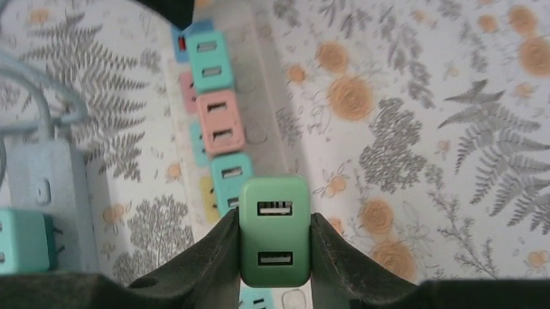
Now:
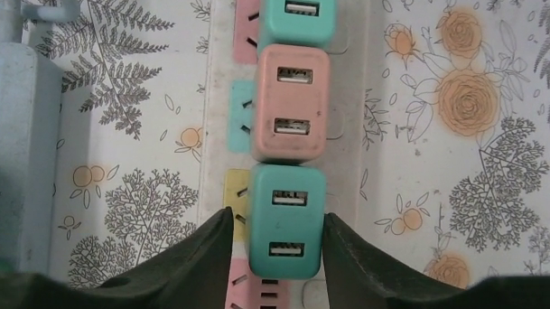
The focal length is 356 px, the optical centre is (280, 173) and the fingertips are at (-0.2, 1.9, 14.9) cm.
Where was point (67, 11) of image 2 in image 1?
[79, 114]
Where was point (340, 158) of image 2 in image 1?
[268, 152]
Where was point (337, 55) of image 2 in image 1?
[248, 93]
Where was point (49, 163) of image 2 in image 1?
[87, 210]
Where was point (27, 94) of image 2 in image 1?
[67, 166]
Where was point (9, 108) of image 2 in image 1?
[58, 178]
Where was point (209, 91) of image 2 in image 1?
[176, 136]
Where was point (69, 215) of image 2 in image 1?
[106, 243]
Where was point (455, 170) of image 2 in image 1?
[357, 143]
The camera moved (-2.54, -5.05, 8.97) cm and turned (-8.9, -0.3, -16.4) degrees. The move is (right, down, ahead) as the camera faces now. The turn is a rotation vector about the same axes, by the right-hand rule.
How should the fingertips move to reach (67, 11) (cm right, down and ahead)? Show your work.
Same point in image 1: (79, 114)
Lens distortion: small
Without the rotation = (79, 114) rotated by (8.9, 0.3, 16.4) degrees = (105, -2)
Disparity in x = 105 - 67 = 38 px
Pixels from centre = 105 - 280 = -175 px
Depth = (focal length * move right - pixels from centre * move ahead) / disparity = (356 * (-2.54) - (-175) * 8.97) / 38 = (-904.24 - (-1569.75)) / 38 = 665.51 / 38 = 17.5 cm
Right of the camera ≈ -10.6 cm
Down from the camera ≈ -8.1 cm
Offset = (right, down, depth) - fingertips = (-10.6, -8.1, 17.5) - (-0.2, 1.9, 14.9) = (-10.4, -10.0, 2.6) cm
Between the fingers? no
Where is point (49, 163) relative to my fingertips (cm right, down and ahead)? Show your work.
Same point in image 1: (87, 210)
Lens distortion: small
Without the rotation = (87, 210) rotated by (8.9, 0.3, 16.4) degrees = (93, 99)
Disparity in y = 99 - 163 = -64 px
Pixels from centre = 99 - 173 = -74 px
Depth = (focal length * move down - pixels from centre * move ahead) / disparity = (356 * (-5.05) - (-74) * 8.97) / (-64) = (-1797.8 - (-663.78)) / (-64) = -1134.02 / (-64) = 17.7 cm
Right of the camera = (x - centre x) * depth / focal length = (49 - 280) * 17.7 / 356 = -11.5 cm
Down from the camera = (y - centre y) * depth / focal length = (163 - 173) * 17.7 / 356 = -0.5 cm
Offset = (right, down, depth) - fingertips = (-11.5, -0.5, 17.7) - (-0.2, 1.9, 14.9) = (-11.3, -2.4, 2.8) cm
Between the fingers? no
